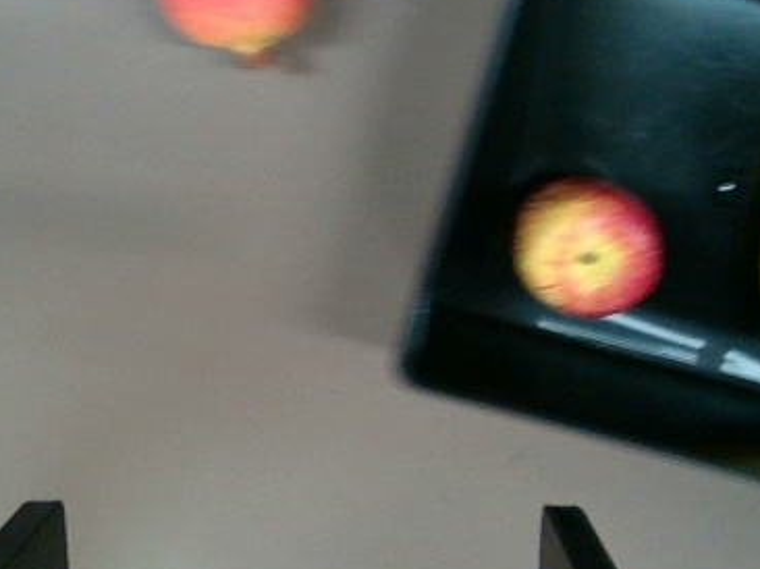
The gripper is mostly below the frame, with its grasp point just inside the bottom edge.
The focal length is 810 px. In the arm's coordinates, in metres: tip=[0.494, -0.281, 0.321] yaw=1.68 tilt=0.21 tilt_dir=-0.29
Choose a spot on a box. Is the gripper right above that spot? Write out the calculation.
Box: at (661, 67)
Where the gripper would land: (381, 196)
Error right in the image ≈ 0.154 m
Error up in the image ≈ 0.074 m
Image right, in the arm's axes = (cos(yaw), sin(yaw)) = (cos(1.68), sin(1.68)) = (-0.109, 0.994)
Image up, in the arm's axes = (-sin(yaw), cos(yaw)) = (-0.994, -0.109)
Move = error right × image right + error up × image up = 0.154 × (-0.109, 0.994) + 0.074 × (-0.994, -0.109) = (-0.090, 0.145) m
New position = tip + move = (0.494, -0.281) + (-0.090, 0.145) = (0.404, -0.136) m
Length of the move = √((-0.090)² + 0.145²) = 0.171 m
Lined up (within 0.02 m)? 0.171 ≥ 0.02, so no
